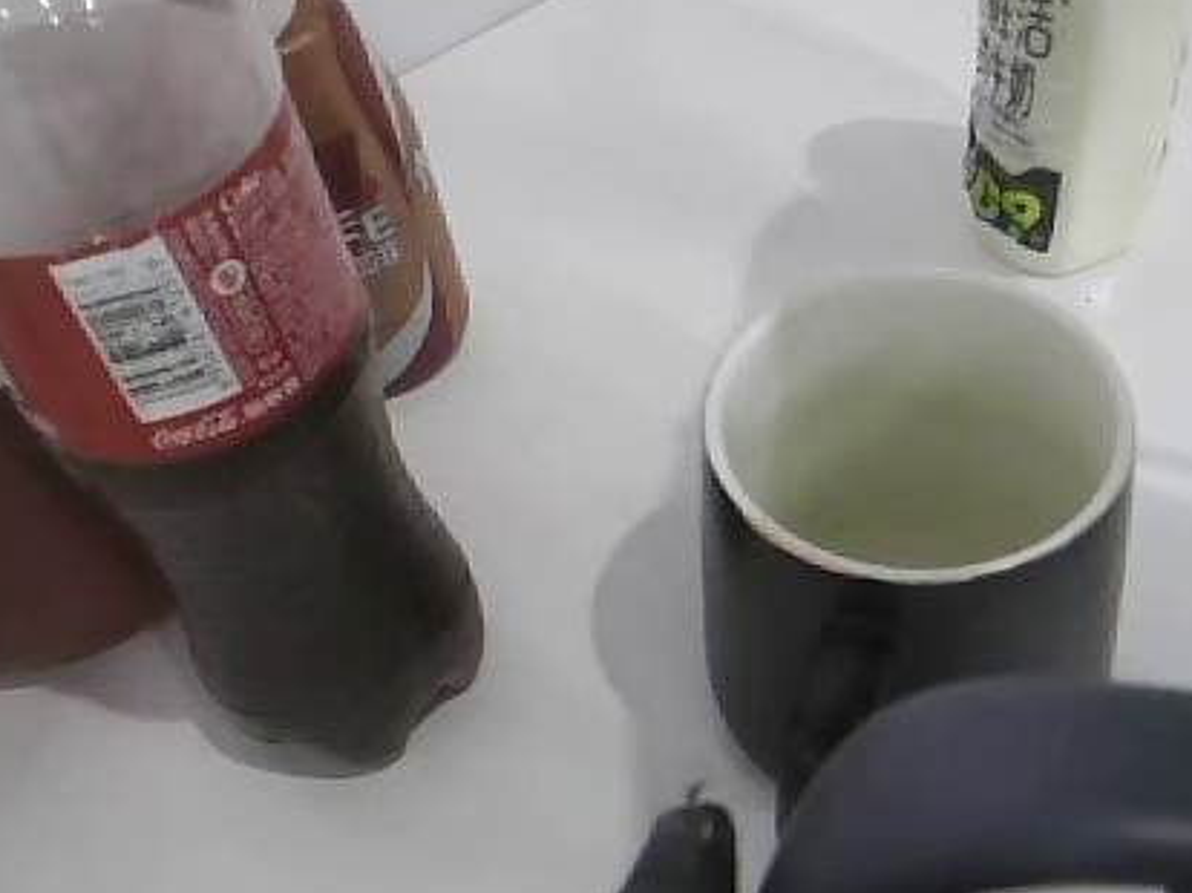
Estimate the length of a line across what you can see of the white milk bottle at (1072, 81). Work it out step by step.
Physical size ≈ 5.3 cm
Opposite edges: (974, 74), (1175, 89)
Size in pixels = sqrt((1175 - 974)^2 + (89 - 74)^2) = 202 px
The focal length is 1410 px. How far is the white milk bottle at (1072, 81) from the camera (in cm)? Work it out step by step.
Depth = focal length * physical size / size in pixels = 1410 * 5.3 / 202 = 37.0 cm
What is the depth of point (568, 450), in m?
0.381
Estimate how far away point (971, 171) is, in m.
0.409
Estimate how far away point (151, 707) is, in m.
0.335
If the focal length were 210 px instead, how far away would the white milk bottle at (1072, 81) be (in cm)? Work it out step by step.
Depth = focal length * physical size / size in pixels = 210 * 5.3 / 202 = 5.5 cm
